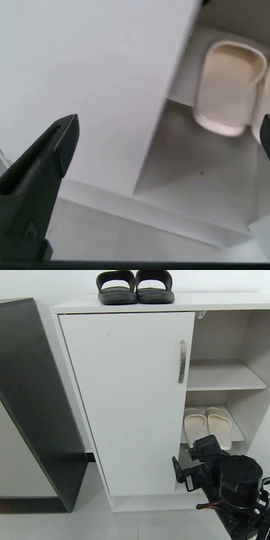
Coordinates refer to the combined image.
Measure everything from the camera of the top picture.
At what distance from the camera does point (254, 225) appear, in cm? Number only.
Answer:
45
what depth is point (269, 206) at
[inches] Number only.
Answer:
18
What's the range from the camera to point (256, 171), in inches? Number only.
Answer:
21
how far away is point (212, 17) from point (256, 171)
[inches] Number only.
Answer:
13
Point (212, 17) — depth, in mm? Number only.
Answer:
417
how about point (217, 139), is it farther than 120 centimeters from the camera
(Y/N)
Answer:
N
